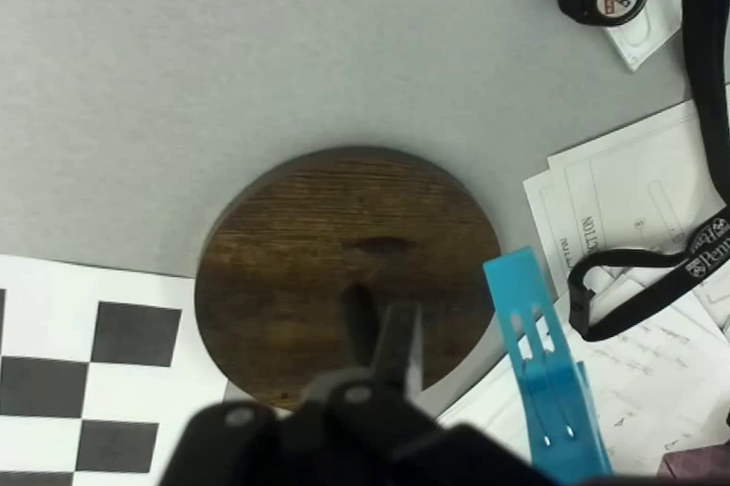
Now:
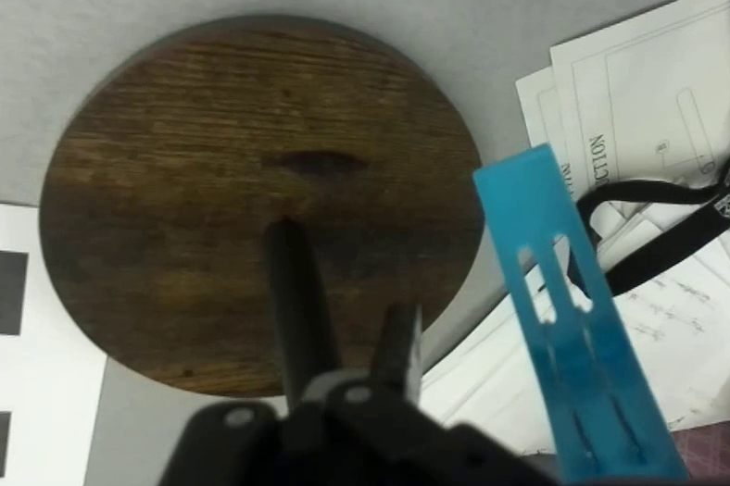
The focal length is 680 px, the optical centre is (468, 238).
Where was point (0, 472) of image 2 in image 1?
[147, 468]
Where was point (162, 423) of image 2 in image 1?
hidden
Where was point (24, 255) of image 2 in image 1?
[179, 311]
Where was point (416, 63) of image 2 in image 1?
[449, 172]
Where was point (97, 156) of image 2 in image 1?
[235, 245]
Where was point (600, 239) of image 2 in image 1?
[594, 294]
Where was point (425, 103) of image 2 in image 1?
[456, 201]
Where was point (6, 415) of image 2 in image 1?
[155, 425]
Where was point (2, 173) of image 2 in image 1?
[170, 256]
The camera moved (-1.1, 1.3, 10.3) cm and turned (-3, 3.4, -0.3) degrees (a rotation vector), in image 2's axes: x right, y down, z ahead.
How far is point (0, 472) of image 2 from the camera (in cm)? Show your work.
In image 1: (147, 468)
Lens distortion: small
Without the rotation = (147, 468) rotated by (3, -3.4, 0.3) degrees = (101, 433)
Parallax in x = 101 - 0 = 101 px
Pixels from centre = 101 - 468 = -367 px
Depth = (focal length × move right - pixels from centre × move ahead) / parallax = (680 × (-1.1) - (-367) × 10.3) / 101 = (-748 - (-3780.1)) / 101 = 3032.1 / 101 = 30.0 cm
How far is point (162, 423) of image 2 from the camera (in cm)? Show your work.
In image 1: hidden, so can't triangulate
Depth by eye ≈ 31.5 cm
